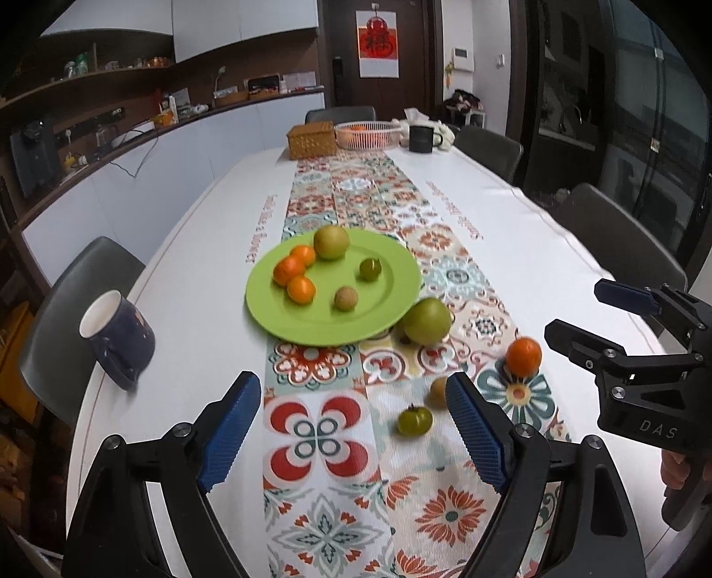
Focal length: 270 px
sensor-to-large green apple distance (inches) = 10
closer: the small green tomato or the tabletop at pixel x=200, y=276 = small green tomato
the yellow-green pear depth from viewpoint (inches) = 14
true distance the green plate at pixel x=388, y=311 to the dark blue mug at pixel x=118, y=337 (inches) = 12
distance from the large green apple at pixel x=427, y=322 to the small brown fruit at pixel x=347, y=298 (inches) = 4
